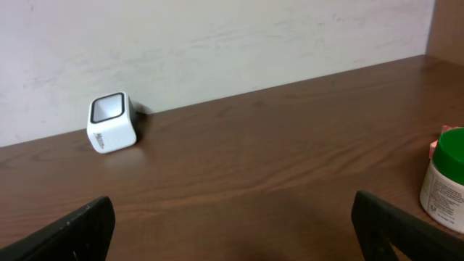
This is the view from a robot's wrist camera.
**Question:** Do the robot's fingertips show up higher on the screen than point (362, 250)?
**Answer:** yes

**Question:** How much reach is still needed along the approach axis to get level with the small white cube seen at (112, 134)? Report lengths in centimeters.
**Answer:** 35.4 cm

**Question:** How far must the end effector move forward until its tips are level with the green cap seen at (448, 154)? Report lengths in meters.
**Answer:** 0.114 m

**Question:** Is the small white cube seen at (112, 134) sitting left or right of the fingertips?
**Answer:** left

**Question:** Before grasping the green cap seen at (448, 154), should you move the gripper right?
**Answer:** yes

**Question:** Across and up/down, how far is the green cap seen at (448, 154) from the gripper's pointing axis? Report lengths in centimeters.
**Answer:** 19.9 cm to the right; 3.8 cm down

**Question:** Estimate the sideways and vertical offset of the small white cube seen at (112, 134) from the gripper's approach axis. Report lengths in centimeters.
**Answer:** 24.1 cm to the left; 13.5 cm down

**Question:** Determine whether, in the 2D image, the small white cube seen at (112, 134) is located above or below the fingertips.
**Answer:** above

